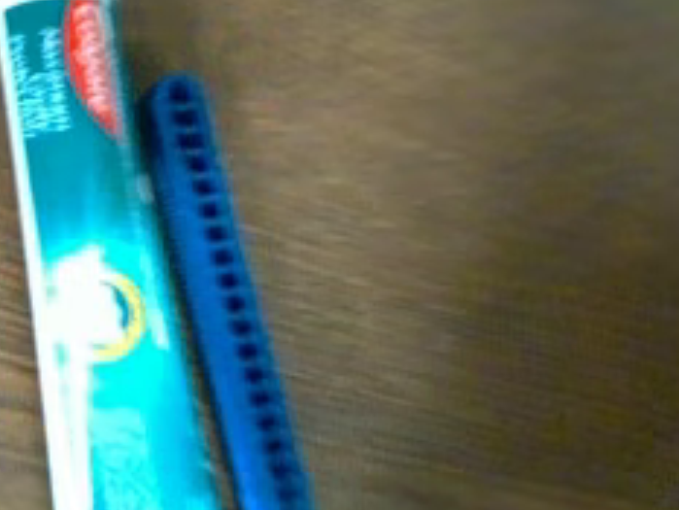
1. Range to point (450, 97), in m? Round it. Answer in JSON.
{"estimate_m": 0.20}
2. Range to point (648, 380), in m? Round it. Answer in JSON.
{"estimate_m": 0.20}
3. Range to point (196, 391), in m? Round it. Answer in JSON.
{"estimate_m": 0.18}
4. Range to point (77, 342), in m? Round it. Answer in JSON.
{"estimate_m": 0.16}
